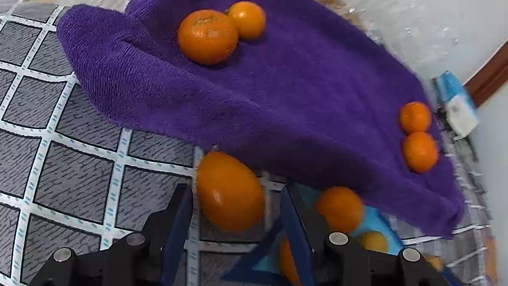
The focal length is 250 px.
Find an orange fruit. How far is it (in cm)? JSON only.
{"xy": [207, 36], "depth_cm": 15.7}
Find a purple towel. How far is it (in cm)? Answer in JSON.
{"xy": [305, 102], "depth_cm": 19.8}
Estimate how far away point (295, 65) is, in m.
0.222
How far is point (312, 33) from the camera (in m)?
0.274
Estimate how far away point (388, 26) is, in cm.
31.7
